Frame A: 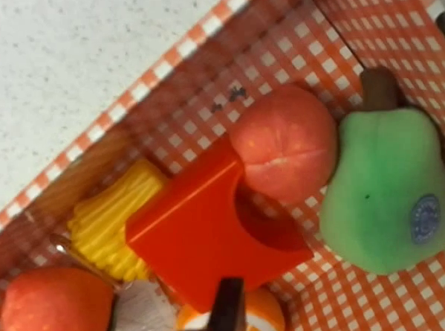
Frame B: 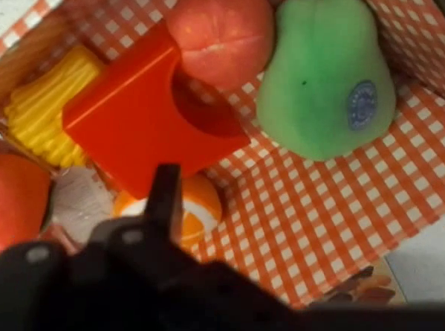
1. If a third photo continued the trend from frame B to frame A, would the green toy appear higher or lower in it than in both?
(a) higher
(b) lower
b
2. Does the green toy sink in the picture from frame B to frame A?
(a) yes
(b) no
a
